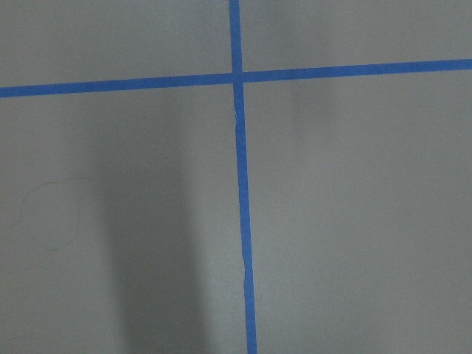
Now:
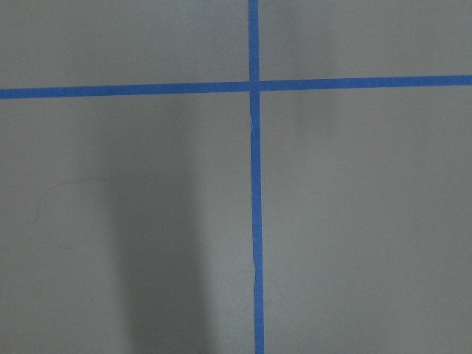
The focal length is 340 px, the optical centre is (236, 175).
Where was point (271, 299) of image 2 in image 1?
[261, 295]
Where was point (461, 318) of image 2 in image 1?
[456, 308]
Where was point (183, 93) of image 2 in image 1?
[165, 87]
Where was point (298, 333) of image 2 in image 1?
[290, 328]
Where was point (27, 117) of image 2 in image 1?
[7, 117]
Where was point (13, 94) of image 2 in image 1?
out of view
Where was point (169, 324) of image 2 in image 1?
[159, 322]
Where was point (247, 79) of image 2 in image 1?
[230, 70]
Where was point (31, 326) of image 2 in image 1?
[20, 328]
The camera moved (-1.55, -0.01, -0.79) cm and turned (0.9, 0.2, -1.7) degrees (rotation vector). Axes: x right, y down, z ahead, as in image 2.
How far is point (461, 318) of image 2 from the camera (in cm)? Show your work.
In image 1: (456, 308)
Lens distortion: small
Without the rotation = (456, 308) rotated by (-0.9, -0.2, 1.7) degrees = (452, 320)
Shift in x = 452 - 461 = -9 px, too small to triangulate
Estimated depth: about 36.0 cm
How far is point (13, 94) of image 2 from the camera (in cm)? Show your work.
In image 1: out of view, so can't triangulate
Estimated depth: about 35.0 cm
